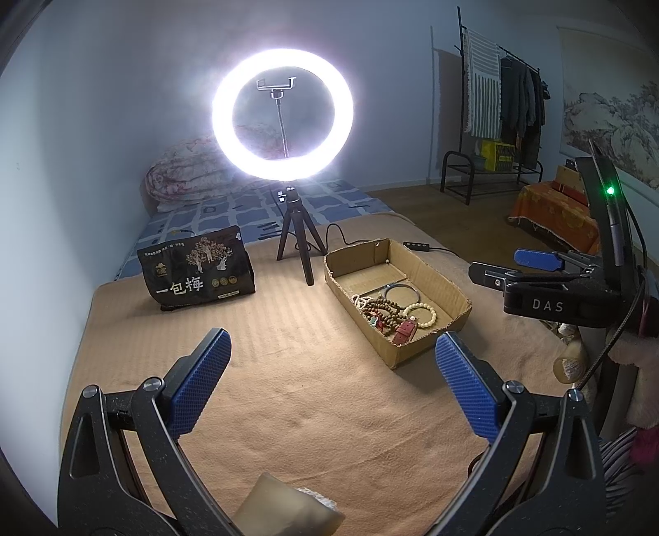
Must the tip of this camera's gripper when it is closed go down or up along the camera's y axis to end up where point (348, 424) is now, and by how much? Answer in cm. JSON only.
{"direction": "down", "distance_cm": 18.1}

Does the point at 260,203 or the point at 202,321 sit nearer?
the point at 202,321

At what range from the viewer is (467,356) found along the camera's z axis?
86mm

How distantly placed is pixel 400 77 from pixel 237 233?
6.382 feet

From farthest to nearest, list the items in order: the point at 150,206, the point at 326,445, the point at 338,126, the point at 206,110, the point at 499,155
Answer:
the point at 499,155 → the point at 206,110 → the point at 150,206 → the point at 338,126 → the point at 326,445

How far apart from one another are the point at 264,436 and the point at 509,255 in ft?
4.734

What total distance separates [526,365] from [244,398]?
0.462m

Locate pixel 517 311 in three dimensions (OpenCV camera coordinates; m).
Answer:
(0.120, 0.032, 0.128)

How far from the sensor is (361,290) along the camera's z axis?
0.500 m

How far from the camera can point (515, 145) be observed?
1.800 m

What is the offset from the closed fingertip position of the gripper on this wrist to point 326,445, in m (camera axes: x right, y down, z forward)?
(-0.005, 0.199, 0.128)

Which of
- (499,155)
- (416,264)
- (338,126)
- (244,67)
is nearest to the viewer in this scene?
(244,67)

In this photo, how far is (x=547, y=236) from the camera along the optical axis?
122.5 centimetres

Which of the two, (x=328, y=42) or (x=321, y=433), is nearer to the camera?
(x=321, y=433)

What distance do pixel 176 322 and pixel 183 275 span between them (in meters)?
0.099

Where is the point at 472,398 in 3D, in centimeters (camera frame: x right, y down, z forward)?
(5.2, 5.0, 7.2)

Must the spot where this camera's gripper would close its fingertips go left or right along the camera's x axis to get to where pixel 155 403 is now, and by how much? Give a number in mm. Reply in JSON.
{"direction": "left", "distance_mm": 54}

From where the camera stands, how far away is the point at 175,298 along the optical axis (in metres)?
0.464

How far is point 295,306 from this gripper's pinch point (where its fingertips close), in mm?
367

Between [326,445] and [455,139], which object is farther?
[455,139]

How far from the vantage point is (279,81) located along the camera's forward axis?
377 millimetres

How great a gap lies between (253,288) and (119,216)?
71.4 centimetres

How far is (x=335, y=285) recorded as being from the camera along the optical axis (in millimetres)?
452

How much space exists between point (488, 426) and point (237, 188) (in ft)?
4.252

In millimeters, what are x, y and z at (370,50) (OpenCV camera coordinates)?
(295, -1570, 1406)

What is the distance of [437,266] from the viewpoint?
1.851 feet

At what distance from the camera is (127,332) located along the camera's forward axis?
40.7 centimetres
